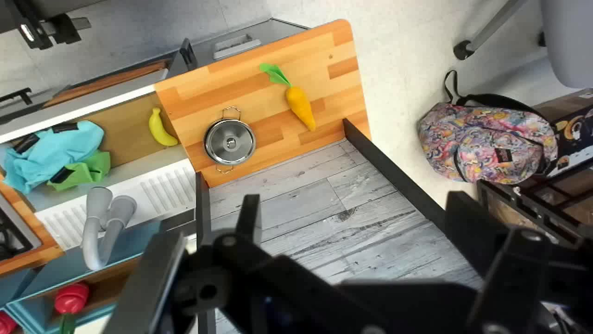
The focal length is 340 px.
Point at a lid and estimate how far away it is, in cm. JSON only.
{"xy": [222, 138], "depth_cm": 66.1}
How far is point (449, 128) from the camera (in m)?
1.281
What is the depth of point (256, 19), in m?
1.141
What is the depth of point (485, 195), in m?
1.510
